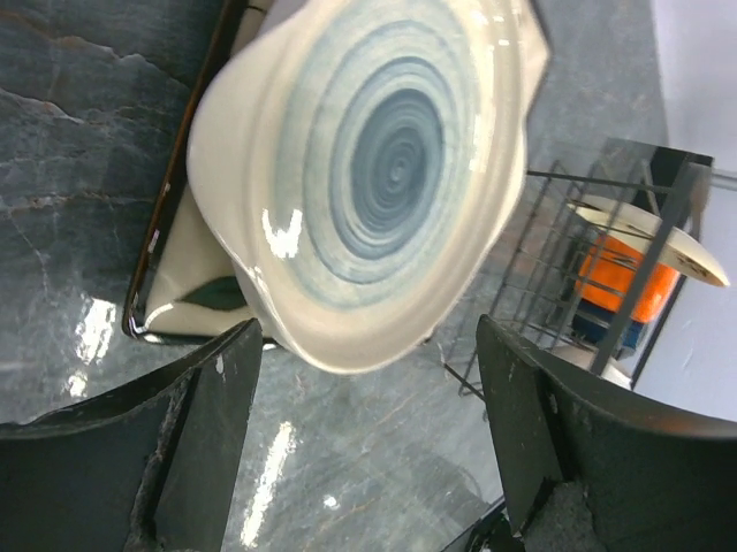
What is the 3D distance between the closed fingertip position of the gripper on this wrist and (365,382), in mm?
163

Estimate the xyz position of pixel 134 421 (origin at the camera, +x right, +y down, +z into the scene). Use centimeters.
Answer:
(-3.9, 2.4, 7.3)

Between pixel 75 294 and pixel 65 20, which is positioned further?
pixel 75 294

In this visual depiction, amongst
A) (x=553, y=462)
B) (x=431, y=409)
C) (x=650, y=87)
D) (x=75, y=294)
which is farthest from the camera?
(x=650, y=87)

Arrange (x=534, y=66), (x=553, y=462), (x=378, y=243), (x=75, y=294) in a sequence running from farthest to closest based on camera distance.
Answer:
(x=534, y=66), (x=378, y=243), (x=75, y=294), (x=553, y=462)

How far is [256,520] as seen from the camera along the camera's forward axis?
26.9cm

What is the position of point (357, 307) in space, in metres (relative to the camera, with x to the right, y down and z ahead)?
(-0.008, 0.014, 0.218)

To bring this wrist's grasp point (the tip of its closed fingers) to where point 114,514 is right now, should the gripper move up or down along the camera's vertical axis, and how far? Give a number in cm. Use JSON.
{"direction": "down", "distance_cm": 1.7}

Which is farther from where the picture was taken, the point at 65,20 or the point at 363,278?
the point at 363,278

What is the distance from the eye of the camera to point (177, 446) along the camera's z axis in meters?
0.087

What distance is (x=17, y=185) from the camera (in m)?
0.123

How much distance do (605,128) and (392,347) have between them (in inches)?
15.43

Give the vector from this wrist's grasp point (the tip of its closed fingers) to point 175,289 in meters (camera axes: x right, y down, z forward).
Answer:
(-0.066, -0.015, 0.003)

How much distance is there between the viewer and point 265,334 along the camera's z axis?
7.37 inches

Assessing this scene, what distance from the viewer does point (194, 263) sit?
0.155 metres

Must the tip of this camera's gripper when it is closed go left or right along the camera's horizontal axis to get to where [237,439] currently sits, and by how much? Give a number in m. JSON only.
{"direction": "left", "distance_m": 0.037}

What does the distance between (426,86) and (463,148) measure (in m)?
0.053

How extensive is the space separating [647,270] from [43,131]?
0.315 meters

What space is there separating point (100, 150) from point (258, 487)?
0.202 meters

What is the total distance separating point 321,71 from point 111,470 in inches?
5.19

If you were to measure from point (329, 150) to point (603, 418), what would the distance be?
0.425ft

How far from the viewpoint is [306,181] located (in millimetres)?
164

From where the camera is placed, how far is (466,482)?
1.969ft

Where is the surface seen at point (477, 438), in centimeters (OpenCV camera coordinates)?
(12.6, 19.9, 55.4)

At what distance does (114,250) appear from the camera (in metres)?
0.149

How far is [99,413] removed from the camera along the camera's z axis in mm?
77

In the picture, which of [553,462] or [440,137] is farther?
[440,137]
